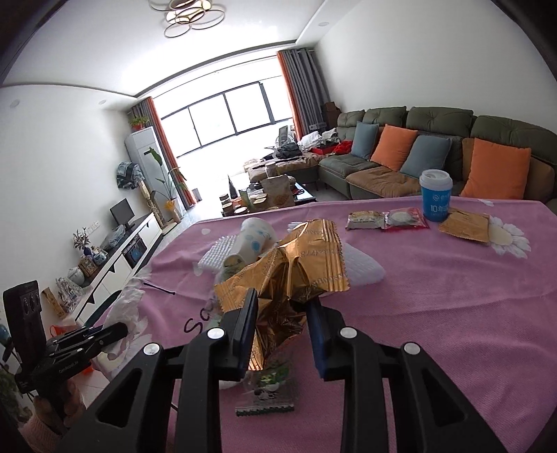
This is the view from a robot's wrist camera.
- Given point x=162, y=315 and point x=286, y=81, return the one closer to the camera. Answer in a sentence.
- Out of point x=162, y=315 and point x=286, y=81, closest to the camera is point x=162, y=315.
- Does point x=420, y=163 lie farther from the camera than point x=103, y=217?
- No.
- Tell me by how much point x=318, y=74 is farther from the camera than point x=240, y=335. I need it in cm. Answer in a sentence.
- Subtracting the depth of point x=240, y=335 from that of point x=318, y=74 gives 271.9 cm.
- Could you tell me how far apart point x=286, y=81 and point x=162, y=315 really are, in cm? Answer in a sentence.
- Taking depth into account, point x=286, y=81 and point x=162, y=315 are 378.2 cm apart.
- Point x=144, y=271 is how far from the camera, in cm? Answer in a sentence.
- Point x=144, y=271 lies at roughly 39.0 cm from the camera.
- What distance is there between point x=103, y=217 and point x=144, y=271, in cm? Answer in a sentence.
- The straight-line distance between point x=103, y=217 and point x=144, y=271 is 240.0 cm.
